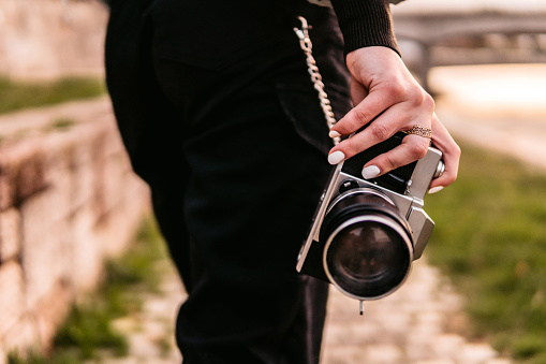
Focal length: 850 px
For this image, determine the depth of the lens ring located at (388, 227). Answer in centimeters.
About 61.0 centimeters
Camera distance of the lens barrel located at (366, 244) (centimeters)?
About 62.3 centimeters
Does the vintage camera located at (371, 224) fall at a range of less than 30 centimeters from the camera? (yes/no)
No
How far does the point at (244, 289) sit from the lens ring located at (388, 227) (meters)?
About 0.144 meters
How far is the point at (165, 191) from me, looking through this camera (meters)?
About 0.834 meters
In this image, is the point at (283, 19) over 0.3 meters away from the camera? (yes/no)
Yes
